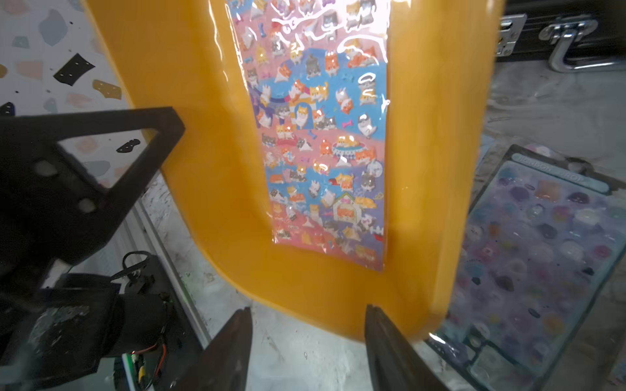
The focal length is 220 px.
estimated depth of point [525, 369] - 16 cm
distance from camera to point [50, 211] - 9 cm
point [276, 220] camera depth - 18 cm
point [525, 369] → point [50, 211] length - 30 cm
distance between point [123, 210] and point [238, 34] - 12 cm
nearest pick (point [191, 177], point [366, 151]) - point [366, 151]
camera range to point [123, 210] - 12 cm
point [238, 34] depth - 14 cm
